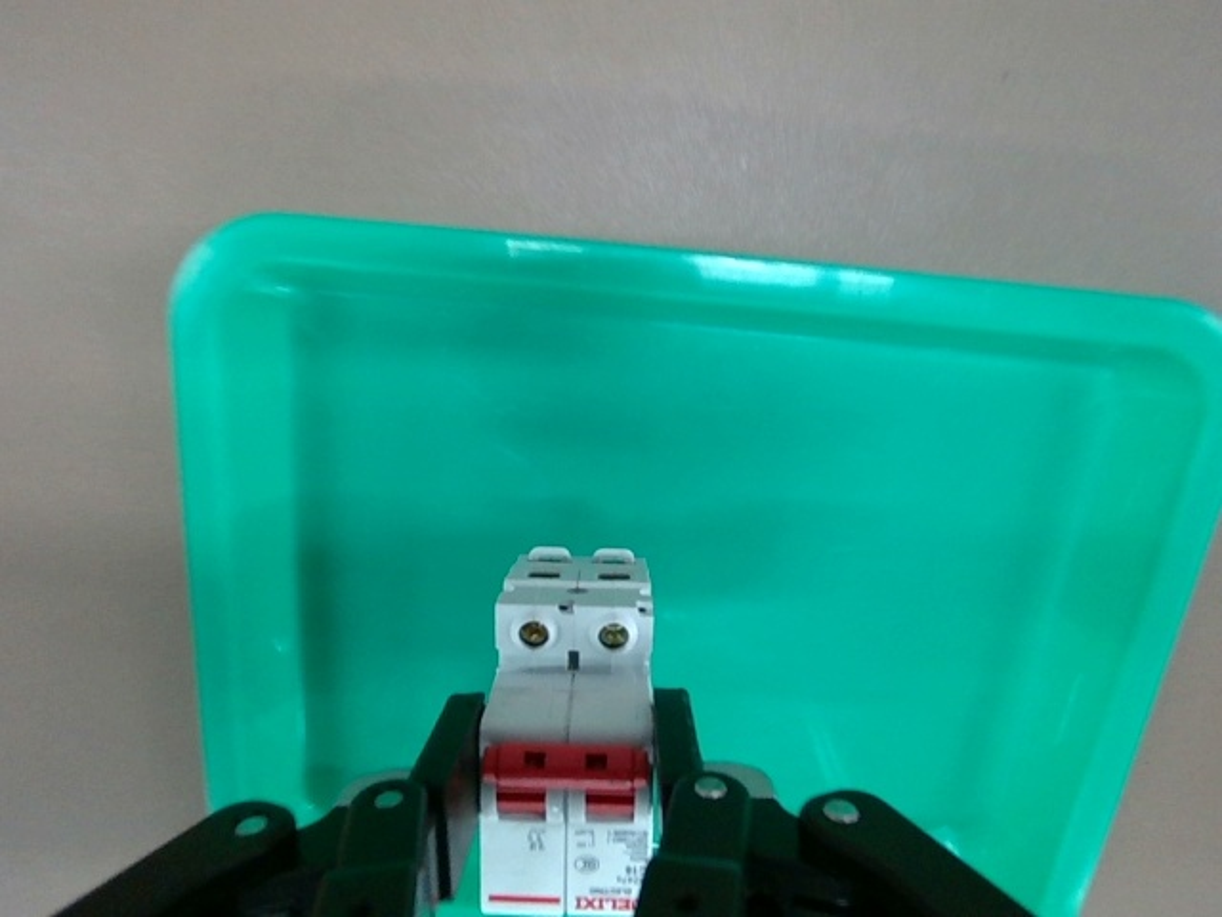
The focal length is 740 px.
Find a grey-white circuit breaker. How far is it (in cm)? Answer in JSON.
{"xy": [573, 639], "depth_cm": 16.4}
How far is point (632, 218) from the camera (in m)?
0.24
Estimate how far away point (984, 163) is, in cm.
23.0
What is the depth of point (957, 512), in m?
0.26
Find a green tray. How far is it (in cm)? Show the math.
Pixel: (862, 478)
Opposite edges: (186, 512), (1183, 614)
Apparent size = √((1183 - 186)² + (614 - 512)²) = 1002 px
Physical size ≈ 32.2 cm
Distance = focal length × physical size / apparent size = 740 × 32.2 / 1002 = 23.8 cm
